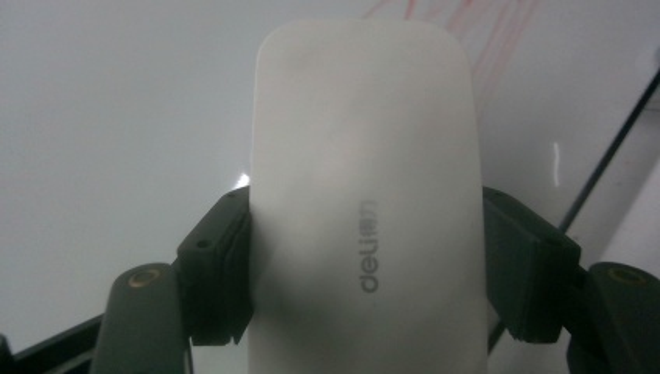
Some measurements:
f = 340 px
If you measured straight from the red lines at 469,31 to pixel 642,38 with a ruler, what would you get in mm?
=> 66
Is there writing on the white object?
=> Yes, there is.
distance camera the red lines at 469,31
Measure in mm.
=> 127
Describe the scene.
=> A white object with rounded corners and grey "deli" lettering sits between two dark gripper fingers. Behind it is a pale, shiny surface with faint red streaks near the top. A thin black line, perhaps a cable, runs diagonally on the right.
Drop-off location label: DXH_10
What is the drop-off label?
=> The drop-off label is DXH_10.
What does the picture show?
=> The picture shows a white, rounded object marked "deli" between two dark gripper fingers, above a pale surface.
